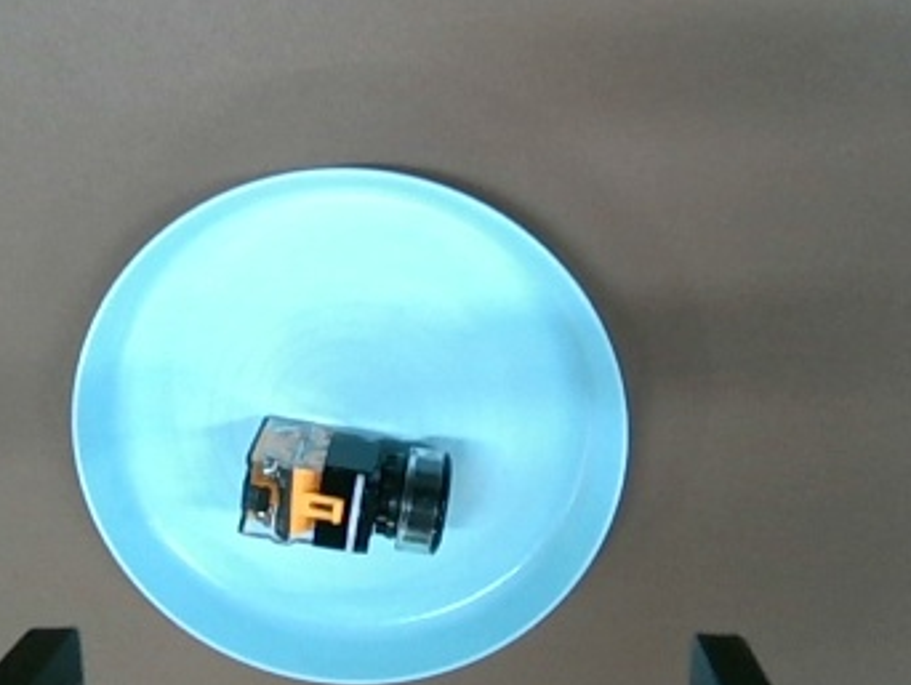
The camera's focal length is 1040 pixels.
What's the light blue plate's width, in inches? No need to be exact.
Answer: 7 inches
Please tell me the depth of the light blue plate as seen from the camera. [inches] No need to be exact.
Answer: 14 inches
